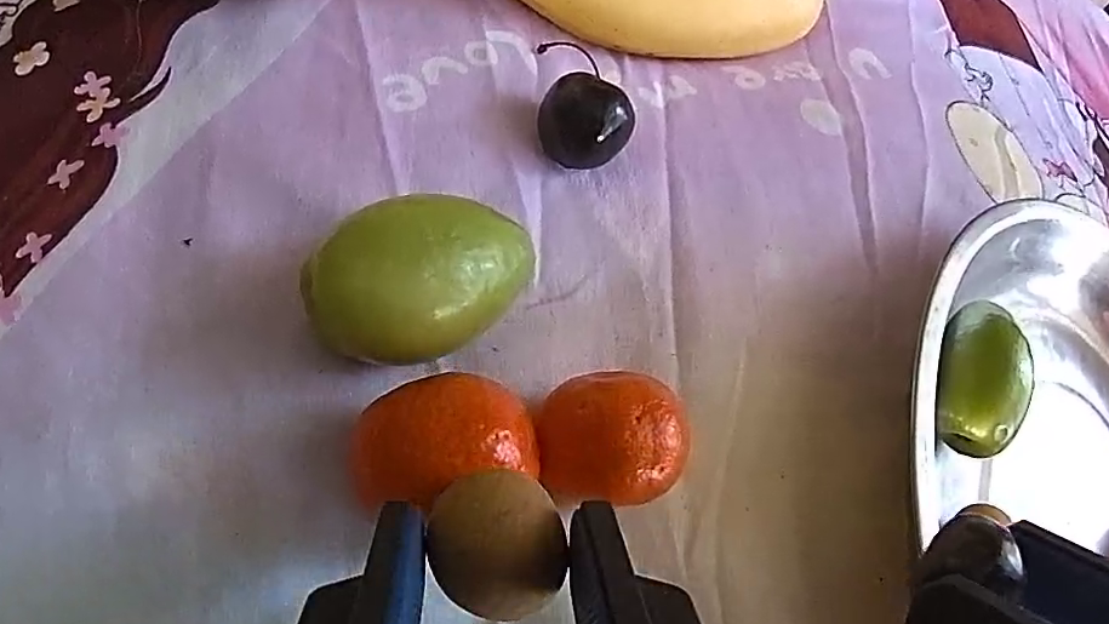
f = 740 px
Figure out whether the green fruit near [415, 274] or the steel bowl is nearer the camera.
1. the green fruit
2. the steel bowl
Answer: 1. the green fruit
The green fruit near [415, 274] less wide than 70 millimetres?
1. Yes
2. No
Answer: 1. Yes
Work out how far the small brown round fruit near [495, 537] is from the camera's viewpoint.
1. 118 millimetres
2. 440 millimetres
3. 228 millimetres
Answer: 1. 118 millimetres
